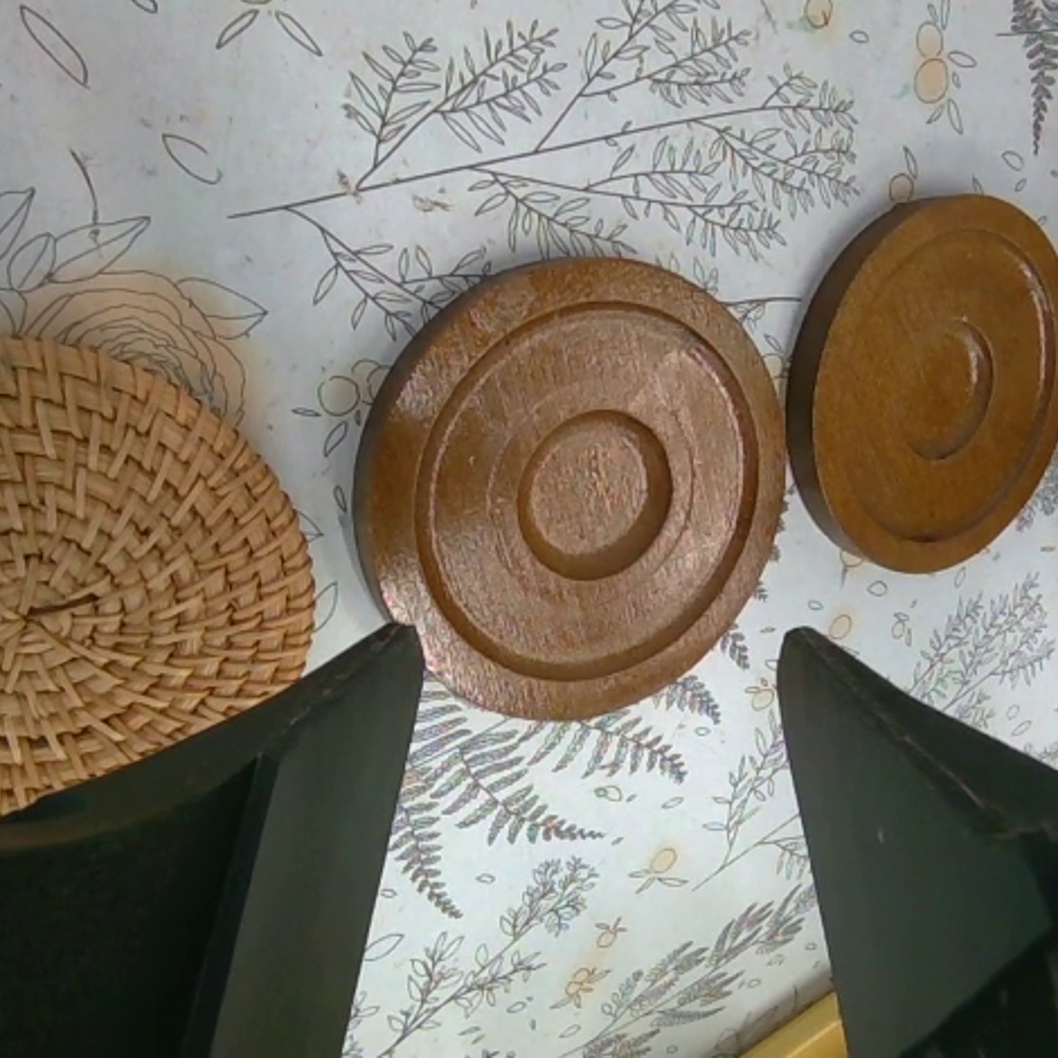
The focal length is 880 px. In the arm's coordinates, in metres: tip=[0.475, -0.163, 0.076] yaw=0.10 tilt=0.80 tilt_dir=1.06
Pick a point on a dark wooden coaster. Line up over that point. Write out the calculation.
Dark wooden coaster: at (570, 494)
Going straight down, the gripper lands at: (476, 563)
Error right in the picture ≈ 0.025 m
Error up in the picture ≈ 0.013 m
Picture right, in the arm's axes = (cos(yaw), sin(yaw)) = (cos(0.10), sin(0.10)) = (0.995, 0.100)
Picture up, in the arm's axes = (-sin(yaw), cos(yaw)) = (-0.100, 0.995)
Move = error right × picture right + error up × picture up = 0.025 × (0.995, 0.100) + 0.013 × (-0.100, 0.995) = (0.024, 0.015) m
New position = tip + move = (0.475, -0.163) + (0.024, 0.015) = (0.499, -0.148) m
Length of the move = √(0.024² + 0.015²) = 0.028 m
Lined up to begin with (within 0.02 m)? 0.028 ≥ 0.02, so no
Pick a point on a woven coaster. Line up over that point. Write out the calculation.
Woven coaster: at (104, 568)
Going straight down, the gripper lands at: (476, 563)
Error right in the picture ≈ -0.071 m
Error up in the picture ≈ 0.008 m
Picture right, in the arm's axes = (cos(yaw), sin(yaw)) = (cos(0.10), sin(0.10)) = (0.995, 0.100)
Picture up, in the arm's axes = (-sin(yaw), cos(yaw)) = (-0.100, 0.995)
Move = error right × picture right + error up × picture up = -0.071 × (0.995, 0.100) + 0.008 × (-0.100, 0.995) = (-0.071, 0.001) m
New position = tip + move = (0.475, -0.163) + (-0.071, 0.001) = (0.404, -0.162) m
Length of the move = √((-0.071)² + 0.001²) = 0.071 m
Lined up to begin with (within 0.02 m)? 0.071 ≥ 0.02, so no
